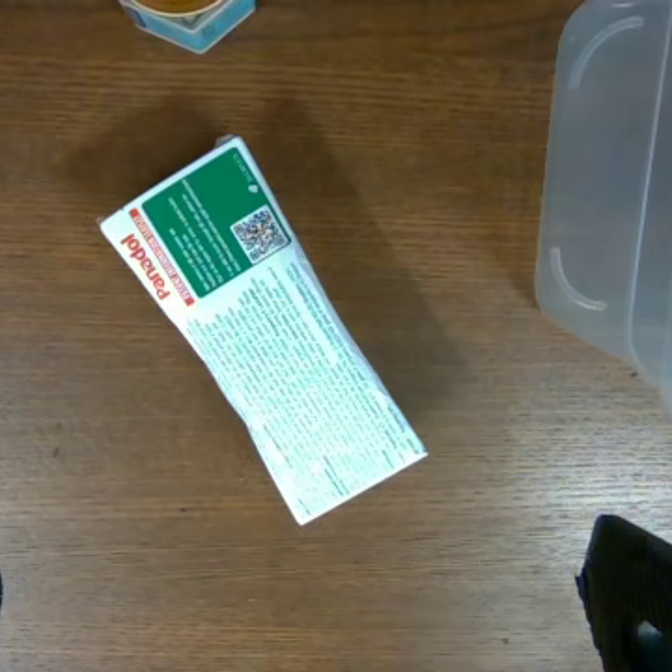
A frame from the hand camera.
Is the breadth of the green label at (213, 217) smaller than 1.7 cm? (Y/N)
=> N
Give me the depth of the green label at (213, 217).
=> 7.3 in
